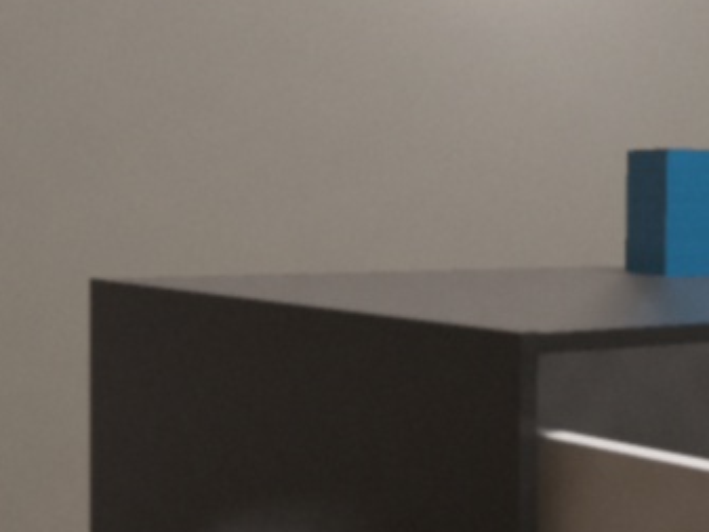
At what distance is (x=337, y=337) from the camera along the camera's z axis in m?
0.505

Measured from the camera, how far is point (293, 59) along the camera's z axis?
116.34 inches

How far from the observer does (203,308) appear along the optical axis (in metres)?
0.585

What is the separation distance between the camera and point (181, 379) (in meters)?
0.601

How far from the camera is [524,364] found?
1.393ft

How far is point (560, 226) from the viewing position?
295.2 centimetres
